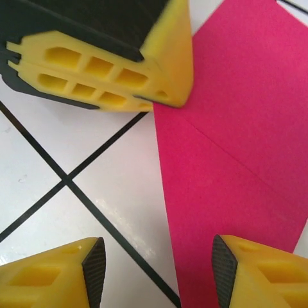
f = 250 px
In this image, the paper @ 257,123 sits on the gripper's right.
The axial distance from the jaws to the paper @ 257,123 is 6.2 cm.
